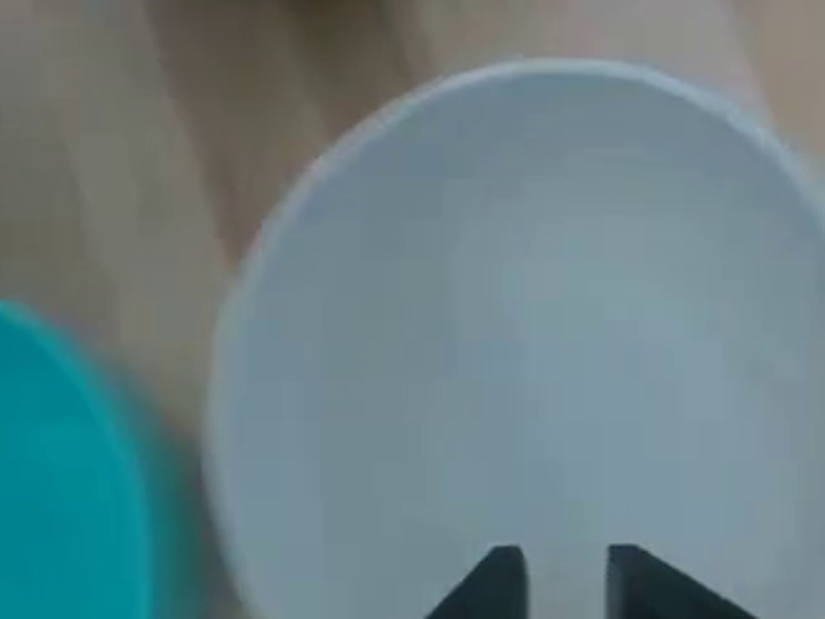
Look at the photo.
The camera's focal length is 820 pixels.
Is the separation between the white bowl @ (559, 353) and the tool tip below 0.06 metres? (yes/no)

No

